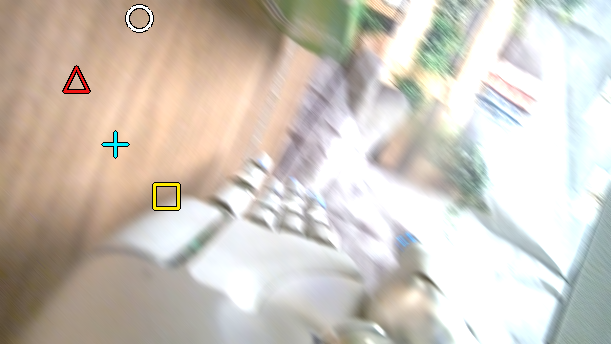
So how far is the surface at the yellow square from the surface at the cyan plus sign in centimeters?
5.6 centimeters.

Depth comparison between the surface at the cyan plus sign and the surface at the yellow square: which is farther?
The surface at the yellow square.

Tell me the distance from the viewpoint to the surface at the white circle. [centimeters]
8.2 centimeters.

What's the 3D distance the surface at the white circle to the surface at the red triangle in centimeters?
3.1 centimeters.

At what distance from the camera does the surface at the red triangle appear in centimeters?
7.0 centimeters.

